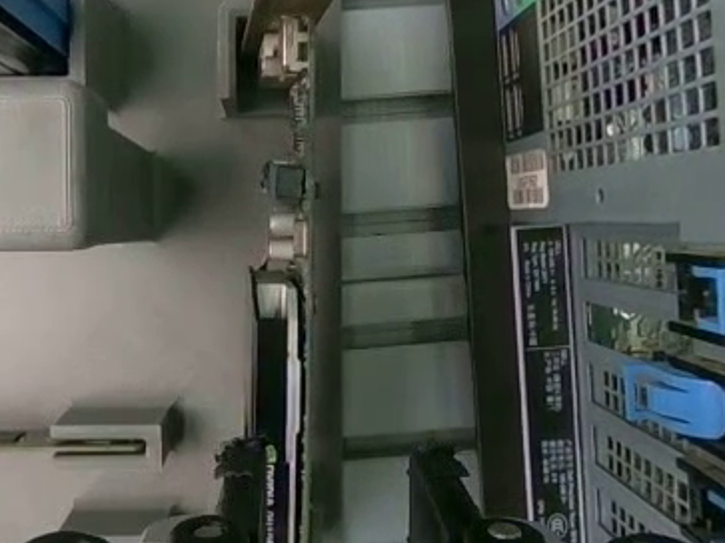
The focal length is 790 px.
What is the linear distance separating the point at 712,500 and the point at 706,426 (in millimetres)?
14

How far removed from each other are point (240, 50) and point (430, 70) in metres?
0.077

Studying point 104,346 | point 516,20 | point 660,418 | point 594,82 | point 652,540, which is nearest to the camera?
point 652,540

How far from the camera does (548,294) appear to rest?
0.269m

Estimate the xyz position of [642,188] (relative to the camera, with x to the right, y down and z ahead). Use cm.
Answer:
(5.9, -1.8, 17.2)

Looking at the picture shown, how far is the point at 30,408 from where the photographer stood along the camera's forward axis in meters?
0.265

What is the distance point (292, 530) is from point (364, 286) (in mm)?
101

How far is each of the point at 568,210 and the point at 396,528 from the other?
0.138m

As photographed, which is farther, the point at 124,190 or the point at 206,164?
the point at 206,164

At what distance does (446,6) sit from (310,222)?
10.8 centimetres

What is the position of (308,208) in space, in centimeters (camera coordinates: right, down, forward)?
(-1.4, -1.6, 19.7)

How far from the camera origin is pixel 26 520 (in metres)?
0.267

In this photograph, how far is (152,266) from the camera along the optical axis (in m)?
0.268

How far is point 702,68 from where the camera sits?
144 mm

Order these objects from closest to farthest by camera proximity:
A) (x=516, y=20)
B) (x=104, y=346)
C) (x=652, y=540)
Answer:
(x=652, y=540), (x=516, y=20), (x=104, y=346)

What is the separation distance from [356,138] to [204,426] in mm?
114

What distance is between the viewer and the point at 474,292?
0.881 feet

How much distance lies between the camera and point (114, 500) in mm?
270

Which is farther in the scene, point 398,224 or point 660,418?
point 398,224

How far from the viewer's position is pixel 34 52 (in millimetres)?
211

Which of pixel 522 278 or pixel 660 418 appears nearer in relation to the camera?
pixel 660 418

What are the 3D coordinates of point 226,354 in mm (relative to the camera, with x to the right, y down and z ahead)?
(-48, 29, 273)

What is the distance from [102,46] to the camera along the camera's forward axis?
0.239 m
